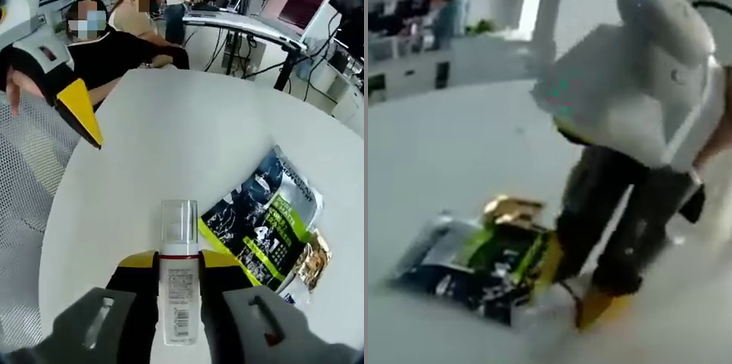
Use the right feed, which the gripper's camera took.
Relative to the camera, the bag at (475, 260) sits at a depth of 11.2 inches.
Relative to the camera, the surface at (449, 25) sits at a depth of 135.0 inches.
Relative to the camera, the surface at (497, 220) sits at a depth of 13.5 inches.
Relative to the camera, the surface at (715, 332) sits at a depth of 8.0 inches.
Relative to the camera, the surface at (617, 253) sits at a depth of 6.7 inches.
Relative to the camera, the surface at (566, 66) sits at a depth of 5.0 inches.
